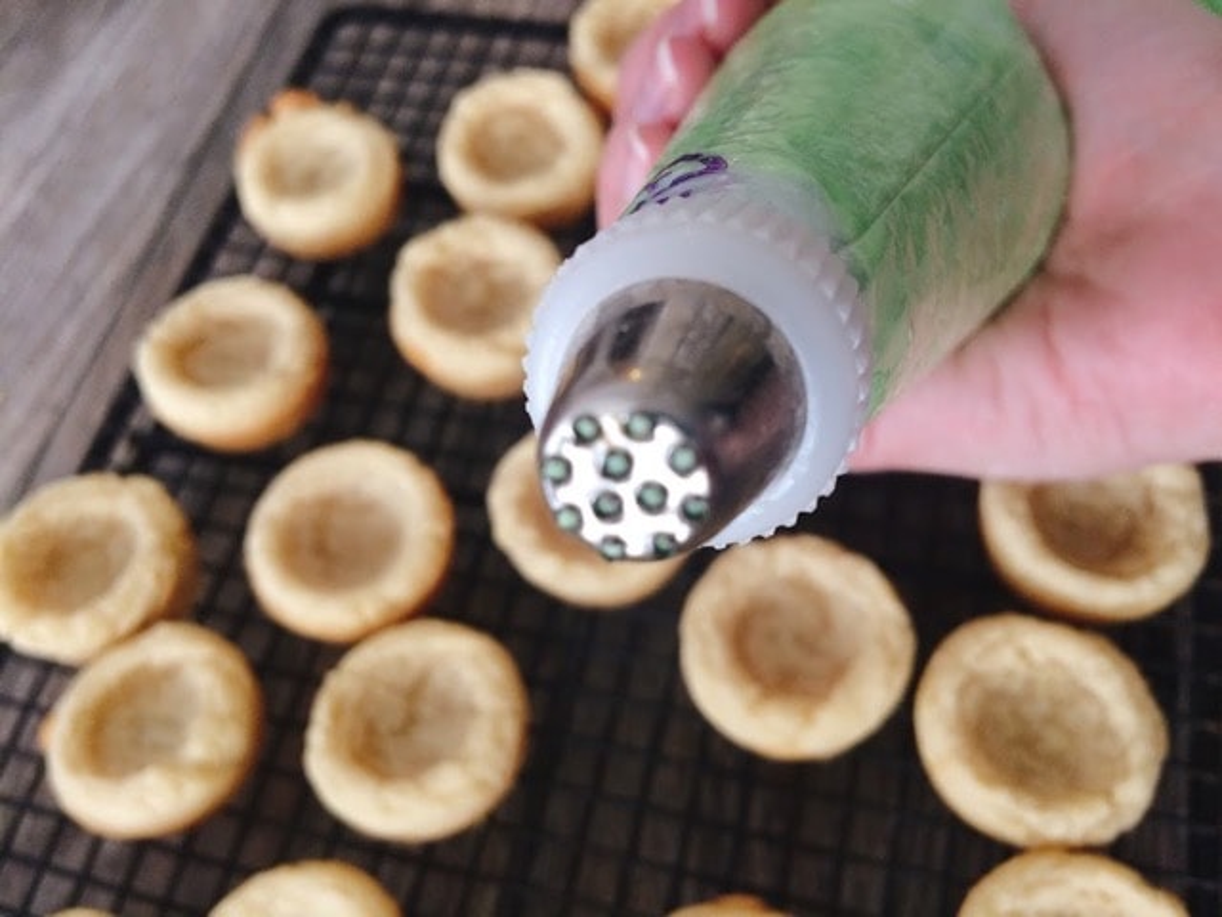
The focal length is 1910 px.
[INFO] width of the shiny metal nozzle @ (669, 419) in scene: 0.02 metres
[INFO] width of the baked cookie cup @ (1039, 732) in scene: 0.04 metres
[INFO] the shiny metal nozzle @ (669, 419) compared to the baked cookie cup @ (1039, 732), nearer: the shiny metal nozzle
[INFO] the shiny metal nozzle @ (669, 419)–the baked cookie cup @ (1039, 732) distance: 0.16 metres
